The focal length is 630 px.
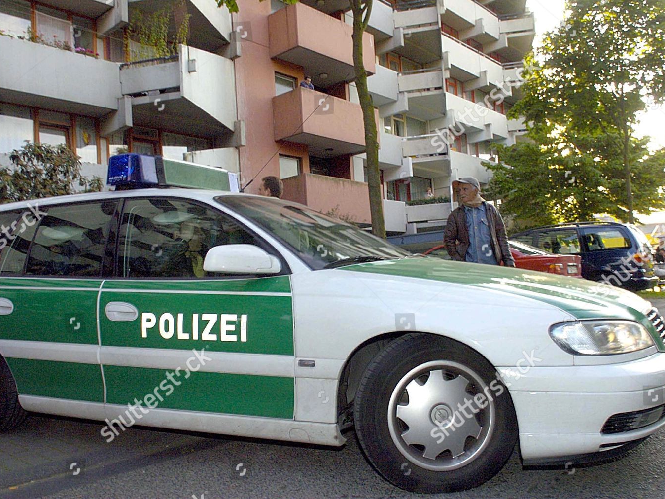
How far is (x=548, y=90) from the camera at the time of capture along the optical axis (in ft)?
57.9

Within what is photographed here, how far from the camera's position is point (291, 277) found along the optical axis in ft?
10.7

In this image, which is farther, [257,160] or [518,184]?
[518,184]

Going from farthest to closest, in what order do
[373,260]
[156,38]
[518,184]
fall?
1. [518,184]
2. [156,38]
3. [373,260]

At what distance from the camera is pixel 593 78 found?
55.4 feet

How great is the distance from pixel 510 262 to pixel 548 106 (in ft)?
43.0

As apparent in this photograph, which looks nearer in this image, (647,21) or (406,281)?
(406,281)

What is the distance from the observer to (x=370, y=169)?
386 inches

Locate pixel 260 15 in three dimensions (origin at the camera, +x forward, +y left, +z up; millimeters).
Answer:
(19097, 2189, 7076)

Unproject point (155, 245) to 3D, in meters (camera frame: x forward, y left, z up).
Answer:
(3.77, 1.06, 0.03)

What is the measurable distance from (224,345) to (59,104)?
13179 mm

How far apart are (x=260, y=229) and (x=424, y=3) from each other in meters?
26.9

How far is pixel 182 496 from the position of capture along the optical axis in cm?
318

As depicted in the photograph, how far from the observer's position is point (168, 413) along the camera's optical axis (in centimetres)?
350

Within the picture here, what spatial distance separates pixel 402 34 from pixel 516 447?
2455 centimetres

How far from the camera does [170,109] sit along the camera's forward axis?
639 inches

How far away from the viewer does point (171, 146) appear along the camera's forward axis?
17550 mm

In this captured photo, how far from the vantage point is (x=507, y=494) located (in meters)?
2.99

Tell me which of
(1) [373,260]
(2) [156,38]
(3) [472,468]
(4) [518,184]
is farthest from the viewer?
(4) [518,184]

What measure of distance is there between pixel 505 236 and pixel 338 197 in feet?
44.3

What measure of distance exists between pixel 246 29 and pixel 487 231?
14.4 meters

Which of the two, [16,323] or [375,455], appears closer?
[375,455]

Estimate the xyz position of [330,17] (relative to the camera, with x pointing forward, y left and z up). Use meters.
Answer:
(19.77, 0.08, 7.22)
